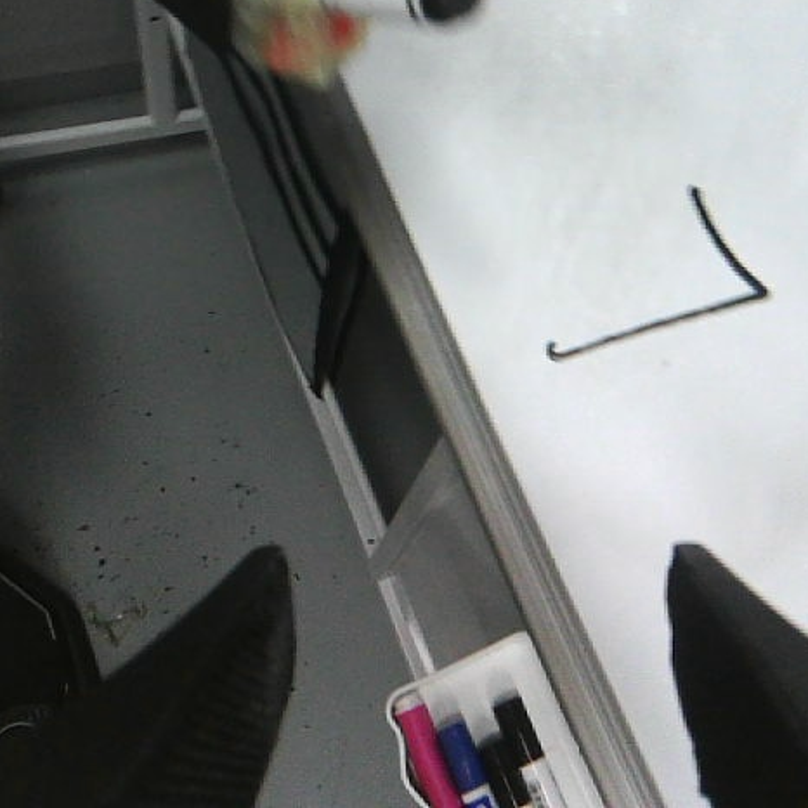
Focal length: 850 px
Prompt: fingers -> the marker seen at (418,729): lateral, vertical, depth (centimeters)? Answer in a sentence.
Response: The marker seen at (418,729) is 3.3 cm left, 22.9 cm down and 22.2 cm forward.

